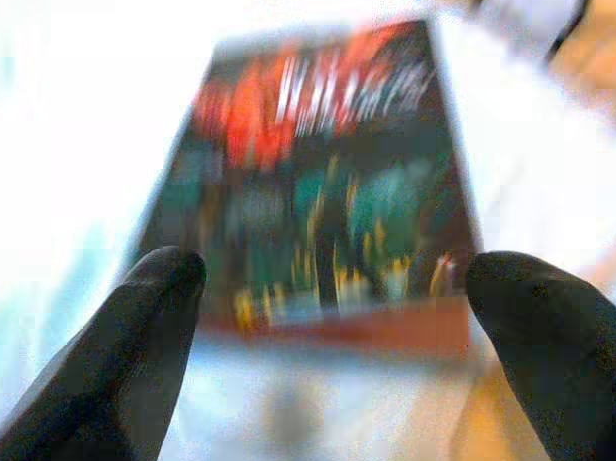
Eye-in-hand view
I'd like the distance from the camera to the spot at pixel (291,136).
roughly 20.7 centimeters
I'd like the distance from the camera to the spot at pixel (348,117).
roughly 20.9 centimeters
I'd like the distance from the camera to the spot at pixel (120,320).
roughly 6.6 centimeters
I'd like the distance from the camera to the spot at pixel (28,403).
roughly 5.5 centimeters
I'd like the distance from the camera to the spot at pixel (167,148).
roughly 22.6 centimeters
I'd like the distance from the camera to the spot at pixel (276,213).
roughly 17.6 centimeters
